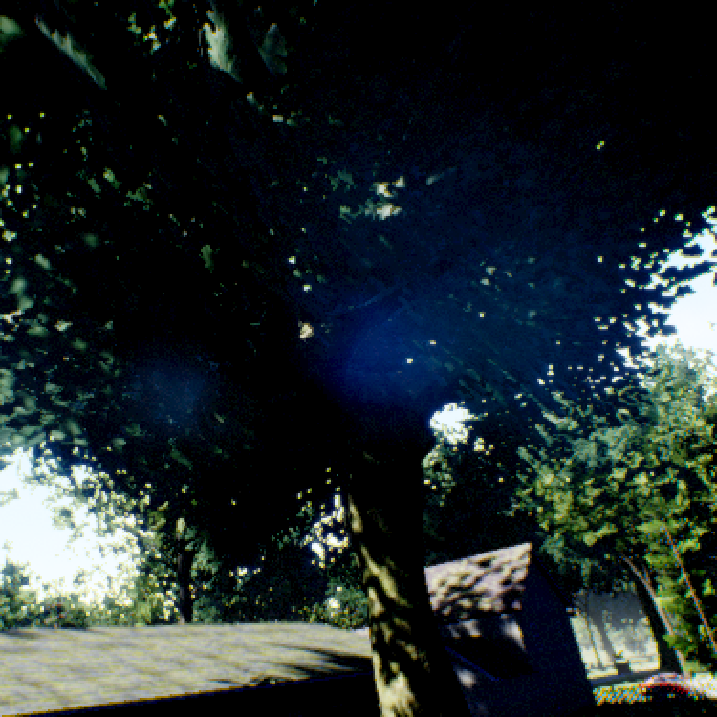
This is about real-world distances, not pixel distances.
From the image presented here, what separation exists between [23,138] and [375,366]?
40.7 feet

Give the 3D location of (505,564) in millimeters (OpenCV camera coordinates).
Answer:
(10073, 14653, 44747)

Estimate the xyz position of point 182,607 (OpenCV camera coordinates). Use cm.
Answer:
(-906, 1281, 3001)

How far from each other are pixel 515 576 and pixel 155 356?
40367mm

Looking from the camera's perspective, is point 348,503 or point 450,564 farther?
point 450,564

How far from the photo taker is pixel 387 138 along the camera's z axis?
8.91 meters

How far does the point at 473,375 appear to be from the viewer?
9977 millimetres

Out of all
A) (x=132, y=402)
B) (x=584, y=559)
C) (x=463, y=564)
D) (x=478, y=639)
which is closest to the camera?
(x=132, y=402)

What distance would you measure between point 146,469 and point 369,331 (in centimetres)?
455

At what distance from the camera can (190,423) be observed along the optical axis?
8.36m

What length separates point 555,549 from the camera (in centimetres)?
7896

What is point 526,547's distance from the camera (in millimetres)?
45507

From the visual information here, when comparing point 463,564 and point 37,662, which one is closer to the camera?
point 37,662

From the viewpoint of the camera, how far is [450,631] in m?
41.8

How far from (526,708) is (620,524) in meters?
48.7

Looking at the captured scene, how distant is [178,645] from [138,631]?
6.26 ft

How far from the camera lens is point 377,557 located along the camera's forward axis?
12319 mm

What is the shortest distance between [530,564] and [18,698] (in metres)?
40.9

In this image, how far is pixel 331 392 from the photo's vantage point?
13.3 metres

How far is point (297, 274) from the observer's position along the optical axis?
43.0ft

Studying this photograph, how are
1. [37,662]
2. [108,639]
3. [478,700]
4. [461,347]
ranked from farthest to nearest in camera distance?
[478,700]
[108,639]
[37,662]
[461,347]

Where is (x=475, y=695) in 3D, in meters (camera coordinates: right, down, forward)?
(6.32, 18.87, 34.96)

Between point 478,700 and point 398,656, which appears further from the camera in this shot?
point 478,700
